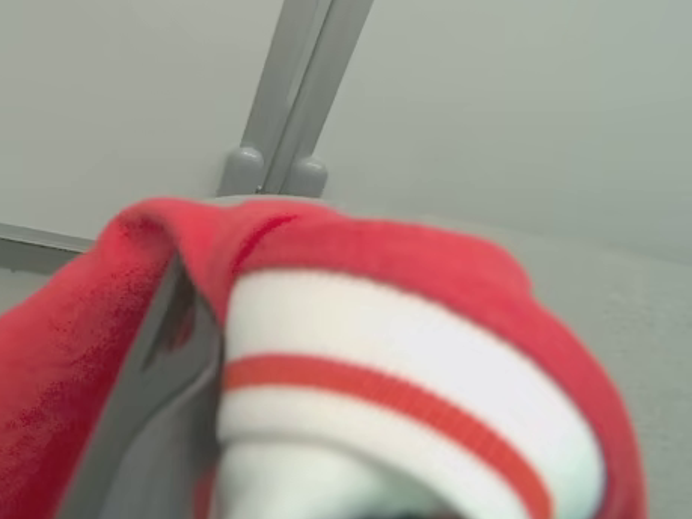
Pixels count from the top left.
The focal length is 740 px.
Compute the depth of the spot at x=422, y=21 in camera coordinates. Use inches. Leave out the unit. 27.9
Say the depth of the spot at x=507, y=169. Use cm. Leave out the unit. 82.8
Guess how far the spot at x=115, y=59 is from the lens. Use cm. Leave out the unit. 66.9
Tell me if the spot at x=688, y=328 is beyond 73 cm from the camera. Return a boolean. False
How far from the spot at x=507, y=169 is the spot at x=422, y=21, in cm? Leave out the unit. 20.0
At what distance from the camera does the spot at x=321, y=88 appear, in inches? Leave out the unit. 29.0
